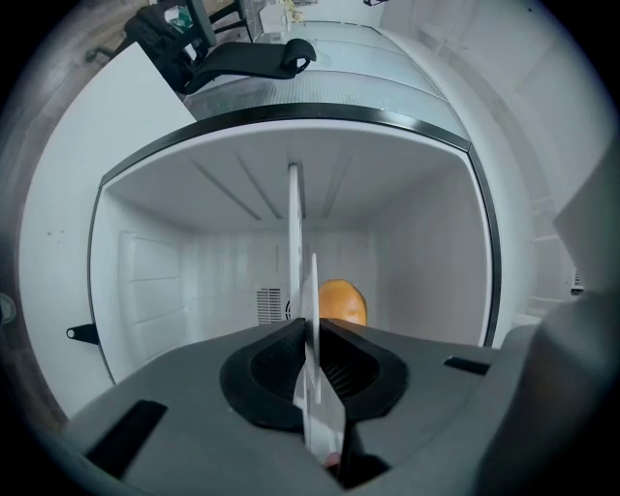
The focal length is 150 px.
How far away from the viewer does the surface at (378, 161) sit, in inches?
4.2 inches
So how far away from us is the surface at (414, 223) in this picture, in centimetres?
15.5 centimetres
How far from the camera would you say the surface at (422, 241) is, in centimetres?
14.3 centimetres
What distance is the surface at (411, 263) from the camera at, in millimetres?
165 millimetres
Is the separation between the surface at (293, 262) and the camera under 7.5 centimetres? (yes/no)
no
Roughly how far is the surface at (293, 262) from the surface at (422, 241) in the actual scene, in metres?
0.146 metres
